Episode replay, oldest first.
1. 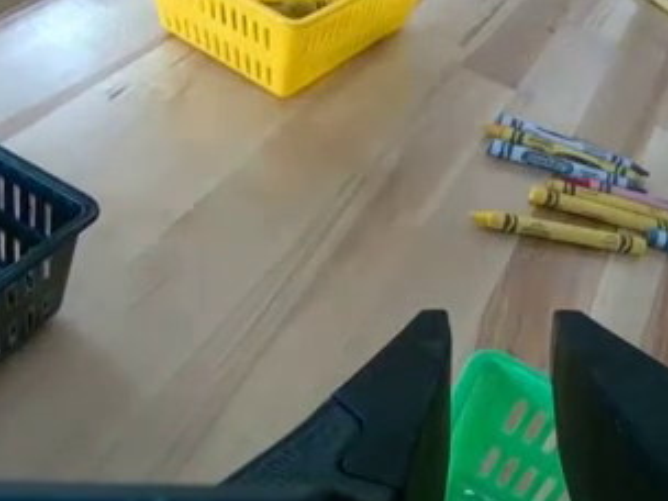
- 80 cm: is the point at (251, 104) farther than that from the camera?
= no
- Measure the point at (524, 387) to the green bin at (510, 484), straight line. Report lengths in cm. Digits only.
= 4.5
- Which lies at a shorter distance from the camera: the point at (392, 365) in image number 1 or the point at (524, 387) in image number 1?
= point at (392, 365) in image number 1
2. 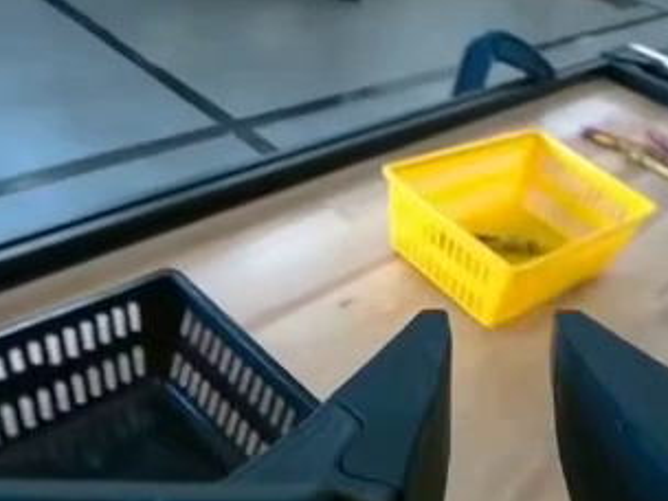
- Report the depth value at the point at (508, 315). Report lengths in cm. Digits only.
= 40.7
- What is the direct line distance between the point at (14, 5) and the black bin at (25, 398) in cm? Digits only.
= 300.9
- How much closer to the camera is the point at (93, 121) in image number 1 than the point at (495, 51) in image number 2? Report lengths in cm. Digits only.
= 35.5
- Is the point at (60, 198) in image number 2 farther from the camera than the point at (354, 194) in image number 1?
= yes
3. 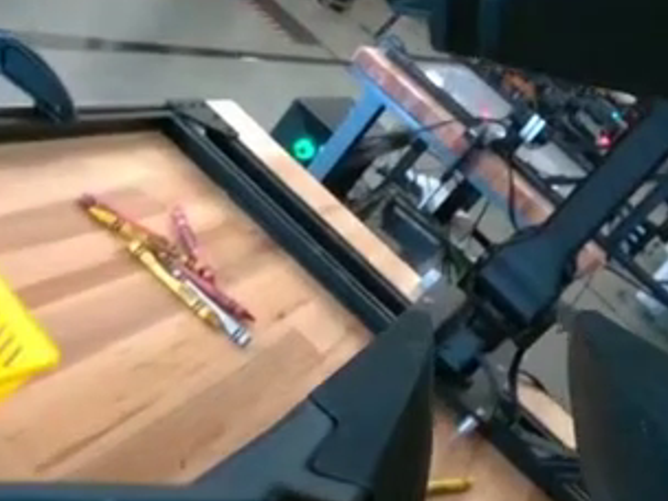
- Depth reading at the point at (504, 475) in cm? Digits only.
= 63.8
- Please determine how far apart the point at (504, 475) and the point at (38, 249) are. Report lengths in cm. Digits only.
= 42.6
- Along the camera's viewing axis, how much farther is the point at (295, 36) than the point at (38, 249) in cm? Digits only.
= 427.8
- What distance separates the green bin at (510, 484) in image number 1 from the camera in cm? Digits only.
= 23.7
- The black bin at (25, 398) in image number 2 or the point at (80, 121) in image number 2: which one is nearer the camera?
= black bin at (25, 398) in image number 2
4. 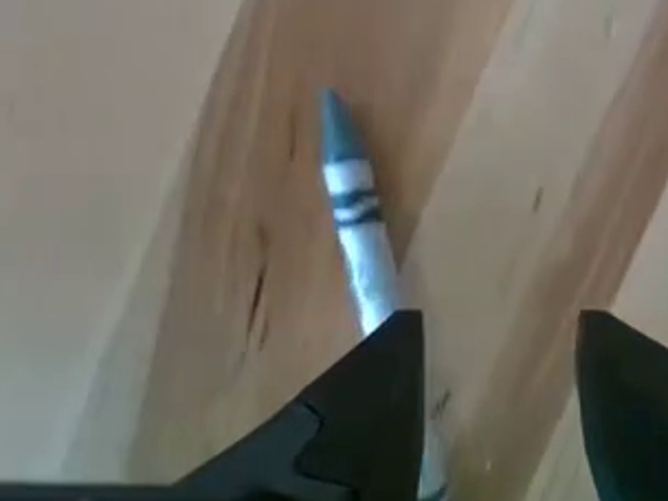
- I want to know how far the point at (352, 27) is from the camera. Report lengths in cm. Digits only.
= 12.6
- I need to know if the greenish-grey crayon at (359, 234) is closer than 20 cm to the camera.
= yes
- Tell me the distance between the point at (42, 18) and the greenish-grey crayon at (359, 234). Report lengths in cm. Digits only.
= 6.4
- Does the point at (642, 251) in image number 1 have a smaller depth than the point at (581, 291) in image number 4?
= no
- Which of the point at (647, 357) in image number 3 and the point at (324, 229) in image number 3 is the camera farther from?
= point at (324, 229) in image number 3
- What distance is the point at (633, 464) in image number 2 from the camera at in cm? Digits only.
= 6.8
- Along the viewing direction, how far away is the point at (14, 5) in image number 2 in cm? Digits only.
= 291.8
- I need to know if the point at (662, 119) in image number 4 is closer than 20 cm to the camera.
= yes
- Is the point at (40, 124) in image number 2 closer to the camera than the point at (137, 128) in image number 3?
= no
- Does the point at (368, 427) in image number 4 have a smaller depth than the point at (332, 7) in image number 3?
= yes
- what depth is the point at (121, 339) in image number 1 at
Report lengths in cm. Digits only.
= 27.9
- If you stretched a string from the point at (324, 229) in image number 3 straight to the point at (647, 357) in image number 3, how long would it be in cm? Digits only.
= 67.3
